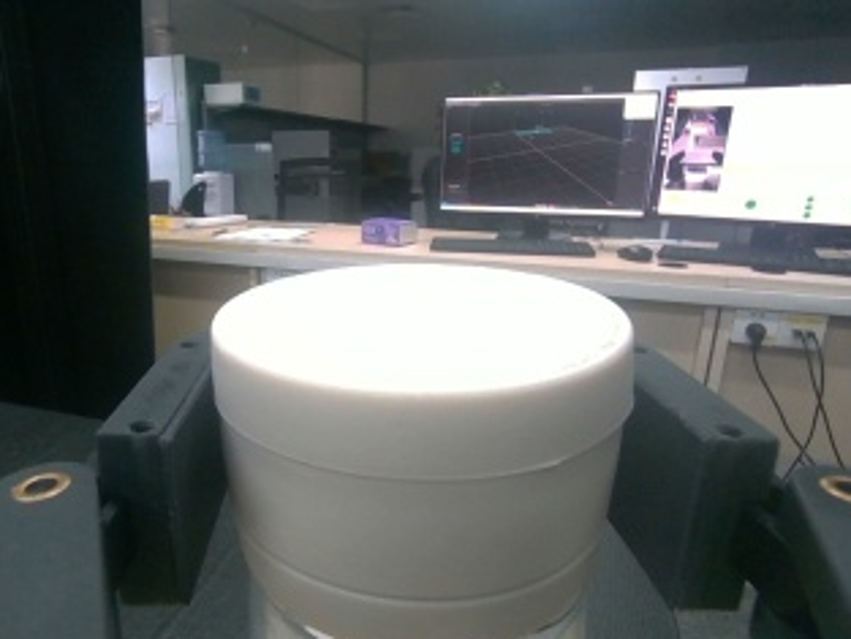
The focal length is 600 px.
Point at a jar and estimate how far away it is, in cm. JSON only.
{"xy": [422, 450], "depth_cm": 5.8}
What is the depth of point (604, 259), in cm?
148.2
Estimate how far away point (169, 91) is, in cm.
242.4
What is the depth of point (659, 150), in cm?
161.8
